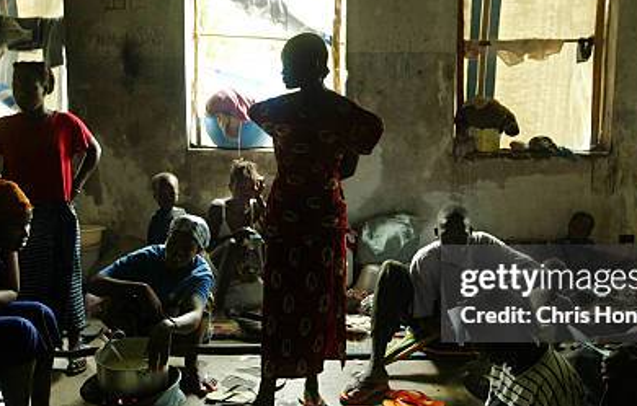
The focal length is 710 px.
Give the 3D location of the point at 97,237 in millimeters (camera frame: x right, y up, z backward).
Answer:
(-1778, -274, -5850)

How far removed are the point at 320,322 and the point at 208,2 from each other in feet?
11.6

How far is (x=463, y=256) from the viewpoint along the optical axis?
12.7ft

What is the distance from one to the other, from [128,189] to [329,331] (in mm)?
3149

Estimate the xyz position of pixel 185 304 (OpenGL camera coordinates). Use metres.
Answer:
(-0.70, -0.54, -3.84)

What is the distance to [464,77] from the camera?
19.6ft

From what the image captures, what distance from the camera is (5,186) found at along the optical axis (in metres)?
2.97

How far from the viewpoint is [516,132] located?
5.87m

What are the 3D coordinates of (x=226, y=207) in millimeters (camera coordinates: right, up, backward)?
(-674, -35, -5281)

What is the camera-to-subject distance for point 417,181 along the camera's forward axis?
598 centimetres

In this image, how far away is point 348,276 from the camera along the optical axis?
5759 mm

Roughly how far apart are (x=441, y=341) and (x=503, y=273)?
535mm

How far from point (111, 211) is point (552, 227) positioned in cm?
375

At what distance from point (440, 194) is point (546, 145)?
3.20 ft

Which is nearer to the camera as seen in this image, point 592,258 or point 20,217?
point 20,217

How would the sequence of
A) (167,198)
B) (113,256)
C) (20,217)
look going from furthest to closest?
(113,256) > (167,198) > (20,217)

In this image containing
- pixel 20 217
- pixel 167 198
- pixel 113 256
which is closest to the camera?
pixel 20 217

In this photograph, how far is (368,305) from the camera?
535 cm

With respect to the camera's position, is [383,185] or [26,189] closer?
[26,189]

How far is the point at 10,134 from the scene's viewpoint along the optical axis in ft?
13.2

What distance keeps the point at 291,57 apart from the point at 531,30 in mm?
3414

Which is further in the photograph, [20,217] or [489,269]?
[489,269]

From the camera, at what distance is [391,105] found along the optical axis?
587 cm
